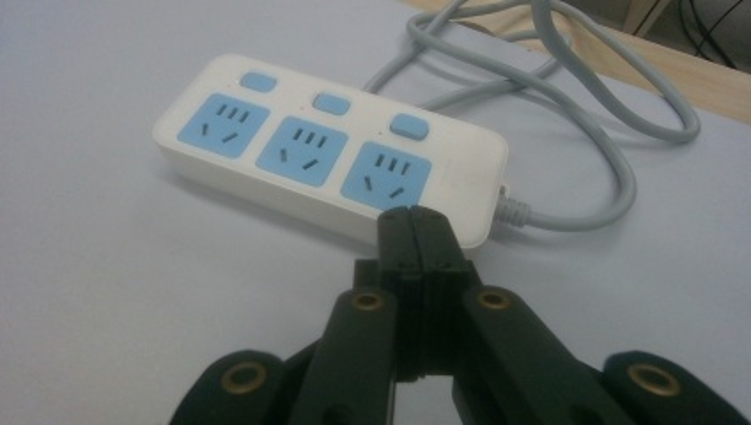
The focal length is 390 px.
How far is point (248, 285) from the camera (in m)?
0.178
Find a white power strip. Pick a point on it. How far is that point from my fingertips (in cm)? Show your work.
Where the fingertips would meet: pixel (405, 234), depth ~ 11.2 cm
White power strip: pixel (314, 147), depth ~ 18.2 cm
Forward = object depth - fingertip depth = 18.2 - 11.2 = 7.0 cm
Right of the fingertips ~ -3.7 cm
Down from the fingertips ~ -3.7 cm
Distance = sqrt(forward**2 + right**2 + down**2) = sqrt(7.0**2 + (-3.7)**2 + (-3.7)**2) = 8.7 cm
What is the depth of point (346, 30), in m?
0.274
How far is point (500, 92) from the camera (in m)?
0.250
